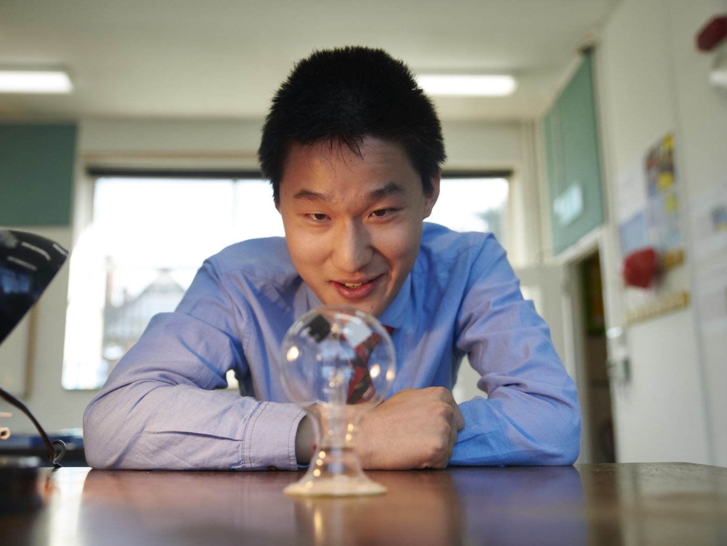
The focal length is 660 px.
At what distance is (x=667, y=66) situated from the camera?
304 cm

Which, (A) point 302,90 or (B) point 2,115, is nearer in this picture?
(A) point 302,90

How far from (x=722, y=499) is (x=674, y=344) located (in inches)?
109

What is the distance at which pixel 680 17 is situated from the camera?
9.54 feet

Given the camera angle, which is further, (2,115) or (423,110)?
(2,115)

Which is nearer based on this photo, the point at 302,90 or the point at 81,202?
the point at 302,90

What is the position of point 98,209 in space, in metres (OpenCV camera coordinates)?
(-2.07, -0.49, 5.15)

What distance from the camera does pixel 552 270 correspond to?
4.51 meters

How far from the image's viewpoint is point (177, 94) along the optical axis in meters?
4.67

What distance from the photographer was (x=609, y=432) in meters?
4.62

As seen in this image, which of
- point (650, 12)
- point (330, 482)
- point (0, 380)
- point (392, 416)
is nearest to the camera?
point (330, 482)

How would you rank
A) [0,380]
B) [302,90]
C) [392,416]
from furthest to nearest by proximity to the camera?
[0,380] → [302,90] → [392,416]

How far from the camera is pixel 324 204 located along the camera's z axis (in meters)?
0.99

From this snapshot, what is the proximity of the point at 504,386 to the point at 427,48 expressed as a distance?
3.40m

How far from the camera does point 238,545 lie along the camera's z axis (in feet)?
1.09

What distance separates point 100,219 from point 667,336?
160 inches

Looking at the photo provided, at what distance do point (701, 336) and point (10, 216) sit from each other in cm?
461

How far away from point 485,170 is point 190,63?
2401mm

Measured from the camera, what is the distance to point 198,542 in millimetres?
343

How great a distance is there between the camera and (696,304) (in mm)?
2839

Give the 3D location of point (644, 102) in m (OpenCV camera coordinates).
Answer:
(1.40, -0.85, 3.31)

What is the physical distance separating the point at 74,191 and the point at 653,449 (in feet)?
13.9

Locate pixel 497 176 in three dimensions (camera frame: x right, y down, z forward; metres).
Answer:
(1.09, -0.78, 5.38)
